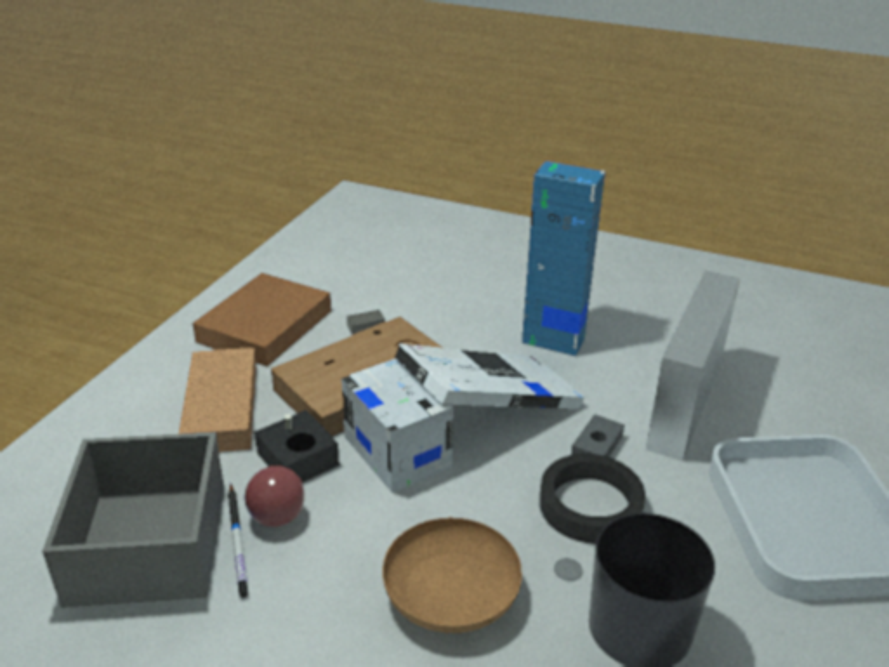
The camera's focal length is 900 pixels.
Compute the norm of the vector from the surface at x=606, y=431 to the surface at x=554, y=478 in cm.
Approximately 10.3 cm
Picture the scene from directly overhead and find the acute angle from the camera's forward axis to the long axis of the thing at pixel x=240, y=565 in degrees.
Approximately 16°
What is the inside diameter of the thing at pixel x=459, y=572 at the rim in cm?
Approximately 11.9 cm
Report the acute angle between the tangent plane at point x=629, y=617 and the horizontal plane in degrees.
Approximately 88°
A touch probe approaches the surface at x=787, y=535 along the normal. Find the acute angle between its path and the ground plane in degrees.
Approximately 90°
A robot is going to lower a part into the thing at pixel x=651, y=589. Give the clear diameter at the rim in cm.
Approximately 9.2 cm
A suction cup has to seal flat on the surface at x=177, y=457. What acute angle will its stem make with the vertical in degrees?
Approximately 90°
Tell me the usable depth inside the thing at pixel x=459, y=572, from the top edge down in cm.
Approximately 2.5 cm
